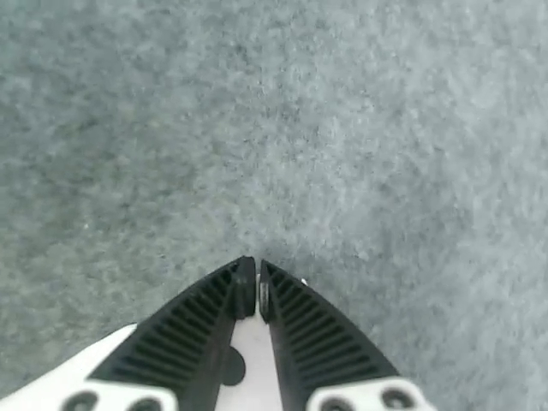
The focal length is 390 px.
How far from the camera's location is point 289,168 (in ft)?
0.538

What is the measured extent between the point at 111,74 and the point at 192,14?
0.131 ft

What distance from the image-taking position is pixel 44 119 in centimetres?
14.3

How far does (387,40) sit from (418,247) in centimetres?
9.4

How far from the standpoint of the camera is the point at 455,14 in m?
0.180

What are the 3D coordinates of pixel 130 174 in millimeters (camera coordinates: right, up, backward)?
(-55, 11, -151)

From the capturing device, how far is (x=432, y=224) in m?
0.182

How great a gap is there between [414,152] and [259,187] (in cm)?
7.4

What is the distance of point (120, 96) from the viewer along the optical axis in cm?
14.8

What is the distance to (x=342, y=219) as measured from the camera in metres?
0.171

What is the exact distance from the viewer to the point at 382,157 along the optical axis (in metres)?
0.174

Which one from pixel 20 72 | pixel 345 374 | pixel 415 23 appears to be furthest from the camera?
pixel 415 23

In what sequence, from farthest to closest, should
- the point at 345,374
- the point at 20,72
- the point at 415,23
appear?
the point at 415,23
the point at 20,72
the point at 345,374

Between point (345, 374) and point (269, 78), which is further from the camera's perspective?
point (269, 78)

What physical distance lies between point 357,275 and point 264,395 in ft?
0.208

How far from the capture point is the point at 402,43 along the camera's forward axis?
17.4 centimetres

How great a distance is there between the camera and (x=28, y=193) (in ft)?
0.468

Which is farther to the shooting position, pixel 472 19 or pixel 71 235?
pixel 472 19

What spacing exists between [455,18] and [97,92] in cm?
16.0

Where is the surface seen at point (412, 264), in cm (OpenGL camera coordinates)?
(6.6, -2.9, -18.1)

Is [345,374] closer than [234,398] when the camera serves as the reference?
Yes

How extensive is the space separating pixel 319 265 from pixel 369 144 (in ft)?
0.190

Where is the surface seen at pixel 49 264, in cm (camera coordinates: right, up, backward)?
(-8.2, -2.3, -14.4)
